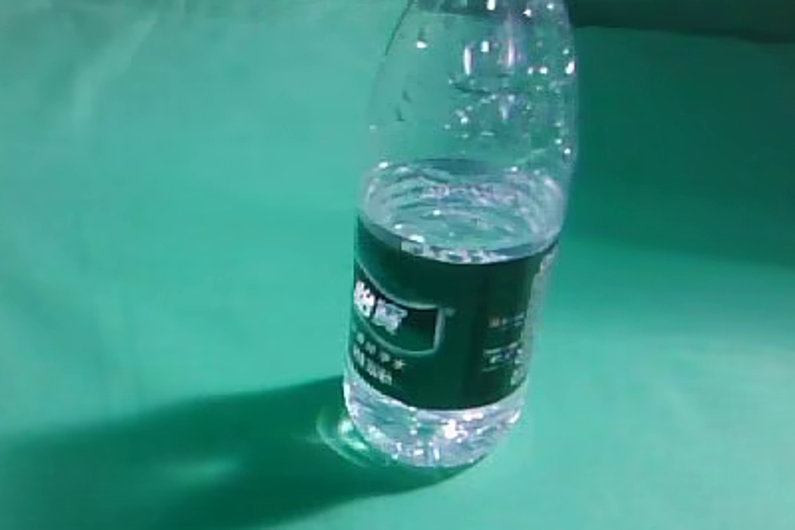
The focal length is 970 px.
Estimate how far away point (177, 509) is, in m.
0.307
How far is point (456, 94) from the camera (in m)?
0.246
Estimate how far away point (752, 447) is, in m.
0.339
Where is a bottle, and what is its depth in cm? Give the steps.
Position in the image: (474, 100)
Edges: (361, 198), (560, 223)
Span in the image = √((560 - 361)² + (223 - 198)²) = 201 px
Physical span ≈ 5.5 cm
Depth = focal length × physical span / span in the image = 970 × 5.5 / 201 = 26.5 cm
